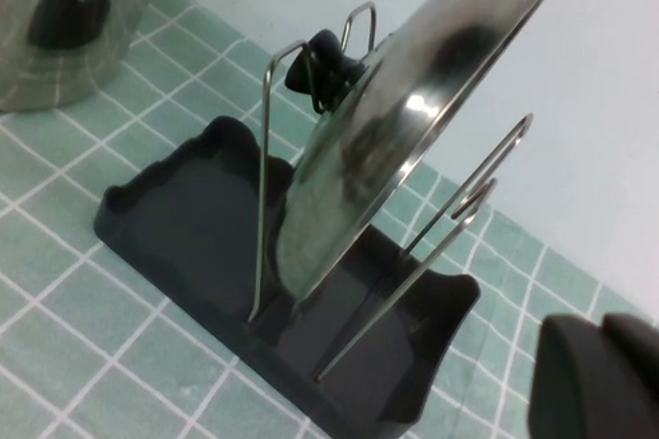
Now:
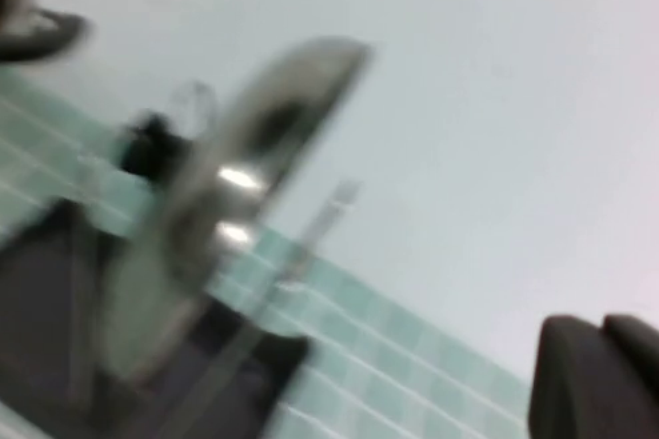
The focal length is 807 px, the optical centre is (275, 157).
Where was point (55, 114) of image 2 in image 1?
[217, 34]
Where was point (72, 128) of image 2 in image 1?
[233, 49]
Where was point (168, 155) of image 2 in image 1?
[333, 75]
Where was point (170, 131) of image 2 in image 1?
[336, 50]
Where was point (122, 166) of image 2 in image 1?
[286, 84]
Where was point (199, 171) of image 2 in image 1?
[380, 92]
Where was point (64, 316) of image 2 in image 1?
[223, 229]
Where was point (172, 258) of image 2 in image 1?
[347, 177]
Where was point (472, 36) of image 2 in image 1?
out of view
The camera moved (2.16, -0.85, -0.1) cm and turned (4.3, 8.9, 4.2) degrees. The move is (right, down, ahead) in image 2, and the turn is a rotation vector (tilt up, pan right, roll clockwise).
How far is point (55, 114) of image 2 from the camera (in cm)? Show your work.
In image 1: (217, 34)
Lens distortion: small
Corrected for the turn = (217, 34) rotated by (-4.3, -8.9, -4.2) degrees = (83, 103)
Shift in x = 83 - 55 = 28 px
Pixels from centre = 83 - 275 = -192 px
Depth = (focal length × move right - pixels from centre × move ahead) / shift = (807 × 2.16 - (-192) × (-0.1)) / 28 = (1743.12 - 19.2) / 28 = 1723.92 / 28 = 61.6 cm
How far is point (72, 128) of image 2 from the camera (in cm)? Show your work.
In image 1: (233, 49)
Lens distortion: small
Corrected for the turn = (233, 49) rotated by (-4.3, -8.9, -4.2) degrees = (100, 117)
Shift in x = 100 - 72 = 28 px
Pixels from centre = 100 - 275 = -175 px
Depth = (focal length × move right - pixels from centre × move ahead) / shift = (807 × 2.16 - (-175) × (-0.1)) / 28 = (1743.12 - 17.5) / 28 = 1725.62 / 28 = 61.6 cm
